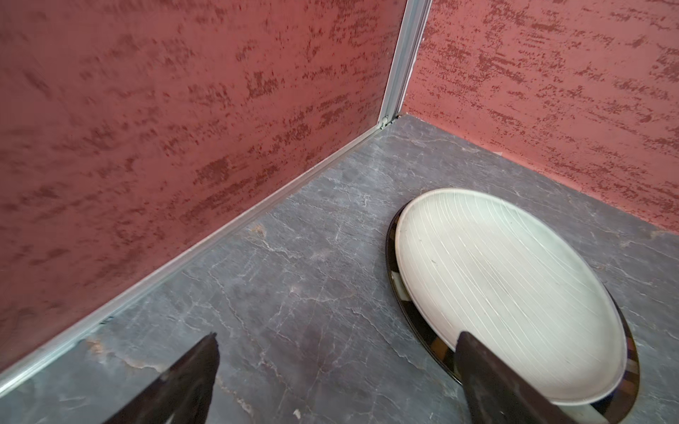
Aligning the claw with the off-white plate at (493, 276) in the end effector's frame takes 16.1 cm right and 7.5 cm down.
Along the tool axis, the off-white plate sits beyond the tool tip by 12.4 cm.
